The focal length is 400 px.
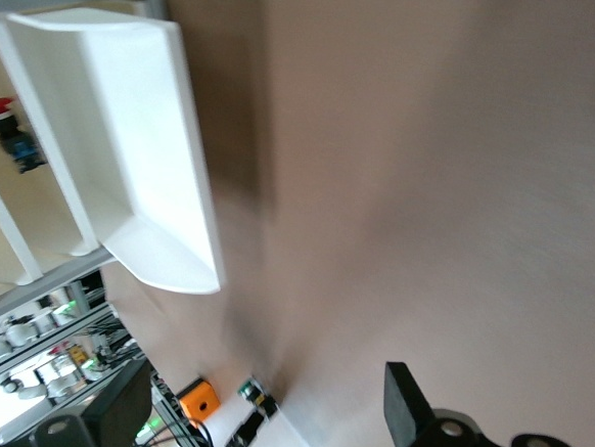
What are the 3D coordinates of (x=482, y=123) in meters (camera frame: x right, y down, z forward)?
(0.110, -0.060, 0.238)

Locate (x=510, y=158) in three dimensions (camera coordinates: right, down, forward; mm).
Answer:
(126, -39, 235)

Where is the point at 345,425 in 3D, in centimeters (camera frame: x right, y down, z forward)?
(6.4, 27.3, 52.9)

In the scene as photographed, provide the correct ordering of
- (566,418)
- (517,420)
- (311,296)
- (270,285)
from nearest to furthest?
(566,418)
(517,420)
(311,296)
(270,285)

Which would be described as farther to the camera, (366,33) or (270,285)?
(270,285)

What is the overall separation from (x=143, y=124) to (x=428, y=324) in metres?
0.319

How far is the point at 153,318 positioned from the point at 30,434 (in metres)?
1.064

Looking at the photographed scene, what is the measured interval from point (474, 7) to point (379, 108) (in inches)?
3.36

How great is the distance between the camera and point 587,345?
9.78 inches

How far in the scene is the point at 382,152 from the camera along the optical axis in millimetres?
299

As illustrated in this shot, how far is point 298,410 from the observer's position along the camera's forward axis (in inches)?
24.69

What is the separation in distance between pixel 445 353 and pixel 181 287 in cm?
26.6

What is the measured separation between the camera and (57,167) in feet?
1.294

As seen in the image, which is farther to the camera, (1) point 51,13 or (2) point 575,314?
(1) point 51,13

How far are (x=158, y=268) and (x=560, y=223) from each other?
14.97 inches

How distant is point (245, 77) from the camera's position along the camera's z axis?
1.226ft

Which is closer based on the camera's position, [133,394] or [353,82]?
[133,394]

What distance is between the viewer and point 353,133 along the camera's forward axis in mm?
310

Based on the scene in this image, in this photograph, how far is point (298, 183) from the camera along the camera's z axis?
385 mm

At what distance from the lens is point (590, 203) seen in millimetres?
215

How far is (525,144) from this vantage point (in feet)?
0.742

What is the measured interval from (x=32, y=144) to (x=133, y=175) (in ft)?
0.363

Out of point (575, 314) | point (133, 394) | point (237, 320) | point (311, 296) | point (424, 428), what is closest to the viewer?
point (424, 428)
